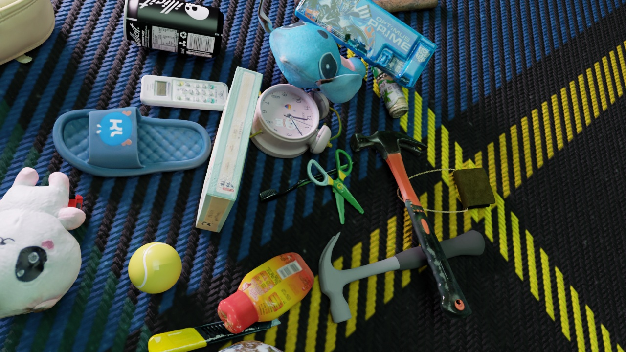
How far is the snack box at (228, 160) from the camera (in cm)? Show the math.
Opposite edges: (250, 70), (209, 230)
Physical size ≈ 23.3 cm
Apparent size = √((250 − 209)² + (230 − 70)²) = 165 px
Focal length ≈ 450 px
Depth = focal length × physical size ÷ apparent size = 450 × 23.3 ÷ 165 = 63.5 cm
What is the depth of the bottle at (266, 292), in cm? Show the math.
Opposite edges: (223, 323), (307, 264)
Physical size ≈ 13.9 cm
Apparent size = √((307 − 223)² + (323 − 264)²) = 103 px
Depth = focal length × physical size ÷ apparent size = 450 × 13.9 ÷ 103 = 60.7 cm
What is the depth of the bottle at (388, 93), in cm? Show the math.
Opposite edges: (375, 67), (398, 118)
Physical size ≈ 10.5 cm
Apparent size = √((398 − 375)² + (118 − 67)²) = 56 px
Depth = focal length × physical size ÷ apparent size = 450 × 10.5 ÷ 56 = 84.4 cm
